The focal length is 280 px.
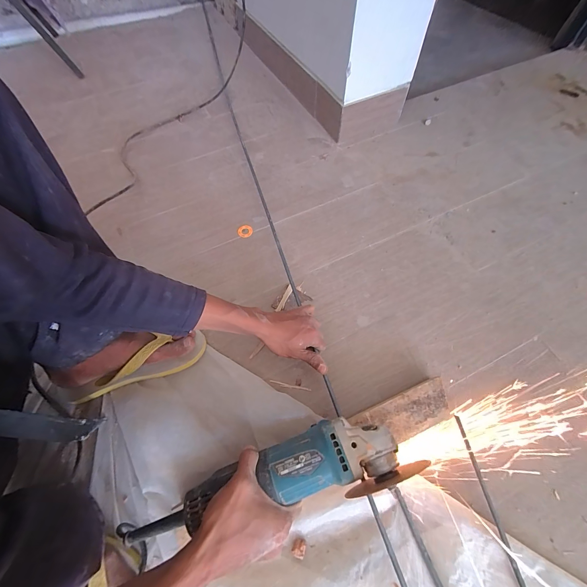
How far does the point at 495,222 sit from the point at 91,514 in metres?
0.84

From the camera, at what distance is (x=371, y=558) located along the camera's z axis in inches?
13.39

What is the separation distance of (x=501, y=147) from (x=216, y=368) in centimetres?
87.5

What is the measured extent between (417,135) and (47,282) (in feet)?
2.86

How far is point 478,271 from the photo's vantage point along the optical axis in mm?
549

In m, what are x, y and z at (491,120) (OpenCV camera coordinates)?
(0.566, -0.495, 0.786)

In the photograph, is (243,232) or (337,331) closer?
(337,331)

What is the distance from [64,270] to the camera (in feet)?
0.78

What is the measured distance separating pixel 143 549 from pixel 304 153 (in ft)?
2.62

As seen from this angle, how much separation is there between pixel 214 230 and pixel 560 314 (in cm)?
69.4

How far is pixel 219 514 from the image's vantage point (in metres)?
0.26

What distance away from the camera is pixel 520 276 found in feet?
1.79

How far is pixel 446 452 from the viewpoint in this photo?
0.40 m

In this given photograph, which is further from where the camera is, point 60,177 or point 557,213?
point 557,213

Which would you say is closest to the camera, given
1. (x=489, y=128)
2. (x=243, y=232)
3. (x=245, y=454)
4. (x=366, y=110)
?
(x=245, y=454)

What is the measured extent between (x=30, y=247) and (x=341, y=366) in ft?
1.35

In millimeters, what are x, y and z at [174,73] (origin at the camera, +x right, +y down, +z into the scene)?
(-403, -743, 932)

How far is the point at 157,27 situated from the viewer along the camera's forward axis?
1.06 meters

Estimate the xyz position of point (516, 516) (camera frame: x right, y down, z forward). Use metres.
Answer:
(0.297, 0.297, 0.368)

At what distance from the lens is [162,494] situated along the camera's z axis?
1.232 feet

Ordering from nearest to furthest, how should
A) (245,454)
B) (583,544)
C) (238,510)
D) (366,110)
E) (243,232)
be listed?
1. (238,510)
2. (245,454)
3. (583,544)
4. (243,232)
5. (366,110)

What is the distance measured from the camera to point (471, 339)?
1.599 ft

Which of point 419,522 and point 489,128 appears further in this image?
point 489,128
